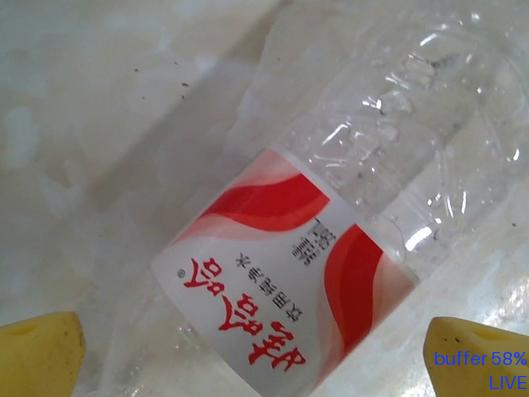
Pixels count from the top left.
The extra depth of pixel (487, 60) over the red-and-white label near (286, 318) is 7 cm.
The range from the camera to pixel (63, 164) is 15 cm.
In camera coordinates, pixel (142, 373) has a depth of 15 cm.
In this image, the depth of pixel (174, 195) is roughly 15 cm.
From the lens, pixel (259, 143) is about 15 cm away.
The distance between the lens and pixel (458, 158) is 16 cm.
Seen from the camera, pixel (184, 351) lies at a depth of 15 cm.
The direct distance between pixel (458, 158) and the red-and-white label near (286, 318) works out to 11 cm.
